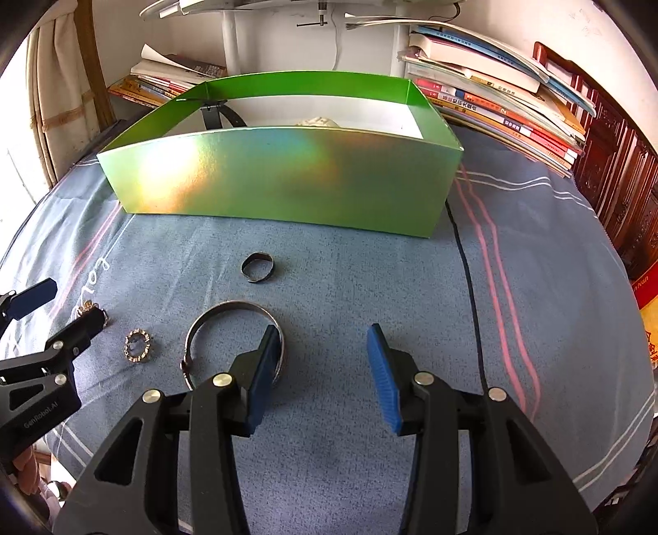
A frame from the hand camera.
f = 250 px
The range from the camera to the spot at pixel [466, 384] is 11.1 cm.
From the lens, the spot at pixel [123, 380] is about 10.6 cm away.
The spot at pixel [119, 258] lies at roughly 16.2 cm from the camera.
